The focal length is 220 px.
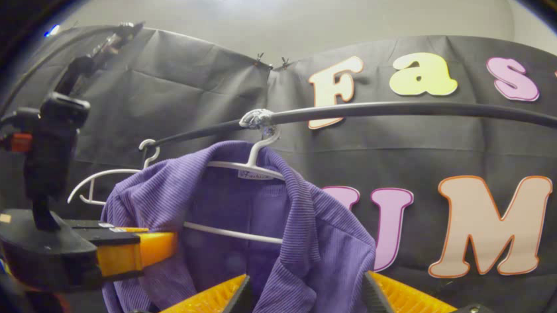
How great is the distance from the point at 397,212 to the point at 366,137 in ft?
0.960

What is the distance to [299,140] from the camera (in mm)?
853

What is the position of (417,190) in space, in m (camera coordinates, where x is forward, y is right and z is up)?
(0.481, 0.380, -0.095)

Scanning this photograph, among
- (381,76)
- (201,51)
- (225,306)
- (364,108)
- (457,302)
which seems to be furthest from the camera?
(201,51)

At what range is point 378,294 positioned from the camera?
0.085 m

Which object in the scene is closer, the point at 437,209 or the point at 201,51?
the point at 437,209

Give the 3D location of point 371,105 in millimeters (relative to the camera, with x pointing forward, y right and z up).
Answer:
(214, 101, 68)

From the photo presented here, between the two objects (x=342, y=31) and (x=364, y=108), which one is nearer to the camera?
(x=364, y=108)

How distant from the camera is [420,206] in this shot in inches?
18.12

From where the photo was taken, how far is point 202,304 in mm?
83

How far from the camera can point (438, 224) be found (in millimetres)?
405

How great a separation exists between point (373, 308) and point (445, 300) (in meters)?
0.539

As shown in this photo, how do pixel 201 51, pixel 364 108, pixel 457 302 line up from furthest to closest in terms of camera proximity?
pixel 201 51 → pixel 457 302 → pixel 364 108

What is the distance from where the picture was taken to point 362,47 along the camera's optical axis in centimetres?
79.5

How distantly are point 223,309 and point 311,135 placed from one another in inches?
30.66

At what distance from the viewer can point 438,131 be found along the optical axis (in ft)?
1.598

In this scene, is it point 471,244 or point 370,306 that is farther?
point 471,244

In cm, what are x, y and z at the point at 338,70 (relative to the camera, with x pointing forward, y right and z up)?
(83.4, 24.4, 44.0)

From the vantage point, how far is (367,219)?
0.561m

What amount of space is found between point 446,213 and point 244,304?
55.1 cm

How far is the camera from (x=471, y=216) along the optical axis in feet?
1.119

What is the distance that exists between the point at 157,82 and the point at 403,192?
3.220ft

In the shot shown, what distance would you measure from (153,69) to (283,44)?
729mm
